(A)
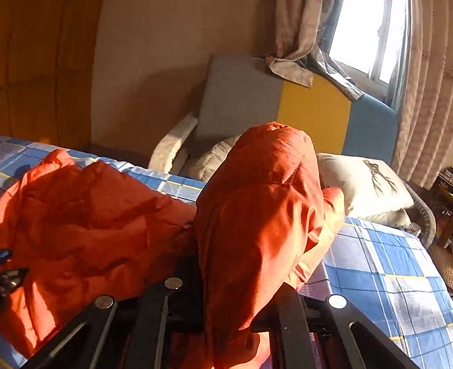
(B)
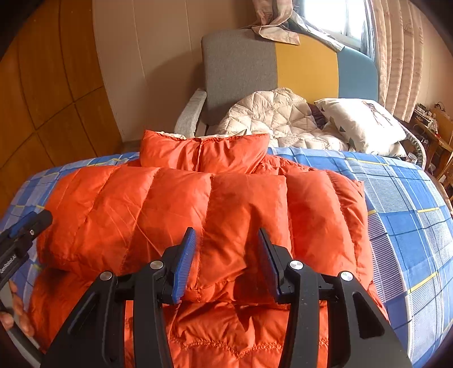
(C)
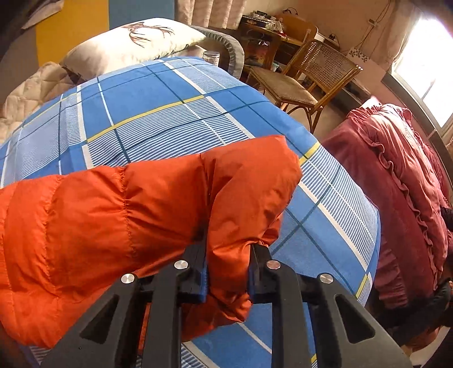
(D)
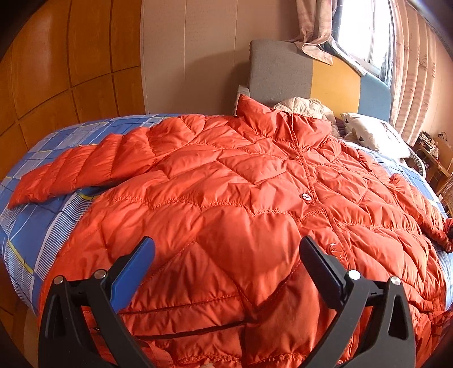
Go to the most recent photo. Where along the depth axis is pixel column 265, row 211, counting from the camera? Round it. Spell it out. Sixteen centimetres.
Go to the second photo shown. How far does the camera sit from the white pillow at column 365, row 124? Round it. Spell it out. Forty-nine centimetres.
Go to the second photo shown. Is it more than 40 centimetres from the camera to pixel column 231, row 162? No.
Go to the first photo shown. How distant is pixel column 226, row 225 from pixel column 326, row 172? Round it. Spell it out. Eighty-two centimetres.
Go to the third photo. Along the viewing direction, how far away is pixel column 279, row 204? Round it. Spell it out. Nine centimetres.
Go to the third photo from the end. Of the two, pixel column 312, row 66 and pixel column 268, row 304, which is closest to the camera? Pixel column 268, row 304.
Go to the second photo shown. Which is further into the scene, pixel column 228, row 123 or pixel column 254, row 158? Pixel column 228, row 123.
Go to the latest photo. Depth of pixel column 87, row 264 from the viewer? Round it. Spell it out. Ten centimetres.
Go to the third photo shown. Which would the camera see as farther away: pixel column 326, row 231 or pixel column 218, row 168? Pixel column 326, row 231.
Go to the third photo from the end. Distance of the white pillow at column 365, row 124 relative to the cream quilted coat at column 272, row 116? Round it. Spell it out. Forty centimetres.
